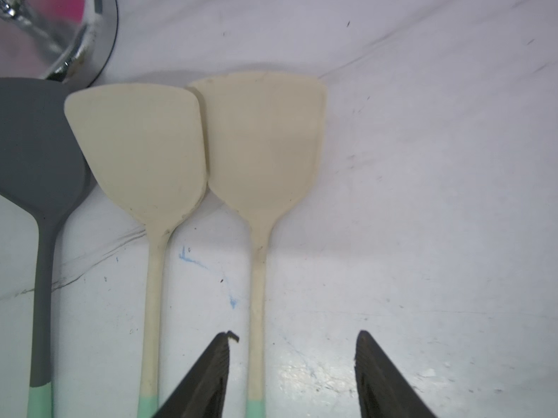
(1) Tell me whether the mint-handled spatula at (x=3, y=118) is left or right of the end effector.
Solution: left
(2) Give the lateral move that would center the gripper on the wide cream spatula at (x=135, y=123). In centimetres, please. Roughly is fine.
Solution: left: 9 centimetres
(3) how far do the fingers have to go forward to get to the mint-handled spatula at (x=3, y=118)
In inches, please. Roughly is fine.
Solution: 4 inches
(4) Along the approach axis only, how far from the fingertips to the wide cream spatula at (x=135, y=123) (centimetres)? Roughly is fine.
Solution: 10 centimetres
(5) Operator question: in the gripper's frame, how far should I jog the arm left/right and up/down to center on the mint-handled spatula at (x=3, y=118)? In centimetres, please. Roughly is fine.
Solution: left: 19 centimetres, up: 7 centimetres
